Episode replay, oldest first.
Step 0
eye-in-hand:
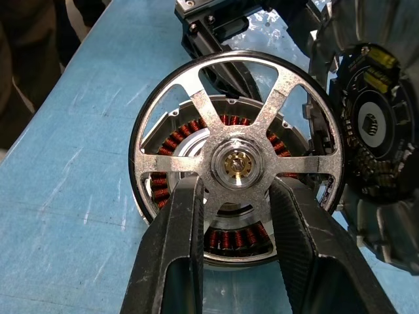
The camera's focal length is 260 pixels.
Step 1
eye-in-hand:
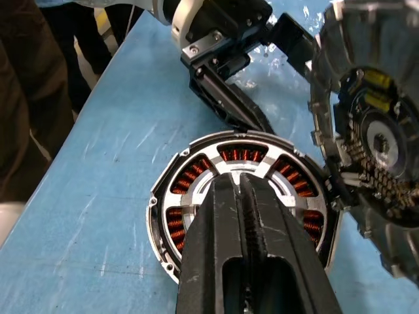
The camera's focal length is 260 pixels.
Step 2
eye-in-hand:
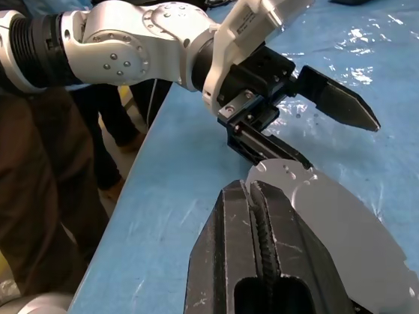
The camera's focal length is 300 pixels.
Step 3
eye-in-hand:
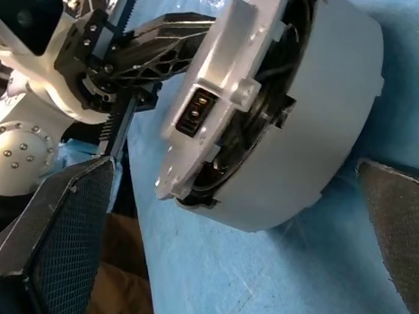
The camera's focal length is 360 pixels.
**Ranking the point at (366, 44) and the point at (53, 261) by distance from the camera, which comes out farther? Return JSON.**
{"value": "point at (366, 44)"}

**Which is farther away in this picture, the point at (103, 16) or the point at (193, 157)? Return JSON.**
{"value": "point at (103, 16)"}

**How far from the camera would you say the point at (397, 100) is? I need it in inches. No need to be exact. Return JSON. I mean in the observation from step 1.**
{"value_in": 3}

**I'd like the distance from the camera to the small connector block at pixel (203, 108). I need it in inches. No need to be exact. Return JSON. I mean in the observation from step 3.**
{"value_in": 4}

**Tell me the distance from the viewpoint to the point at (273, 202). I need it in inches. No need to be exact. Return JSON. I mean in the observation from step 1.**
{"value_in": 3}

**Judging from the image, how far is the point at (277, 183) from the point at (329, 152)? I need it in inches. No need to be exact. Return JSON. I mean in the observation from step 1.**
{"value_in": 1}

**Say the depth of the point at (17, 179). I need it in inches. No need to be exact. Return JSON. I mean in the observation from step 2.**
{"value_in": 24}

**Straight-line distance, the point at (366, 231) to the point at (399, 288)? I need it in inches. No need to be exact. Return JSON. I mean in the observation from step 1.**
{"value_in": 3}

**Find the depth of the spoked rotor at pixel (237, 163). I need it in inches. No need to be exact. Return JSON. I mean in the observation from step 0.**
{"value_in": 4}

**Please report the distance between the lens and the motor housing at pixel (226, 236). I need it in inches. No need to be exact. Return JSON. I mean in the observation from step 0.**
{"value_in": 4}

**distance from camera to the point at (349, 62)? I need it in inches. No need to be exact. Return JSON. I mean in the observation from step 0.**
{"value_in": 4}

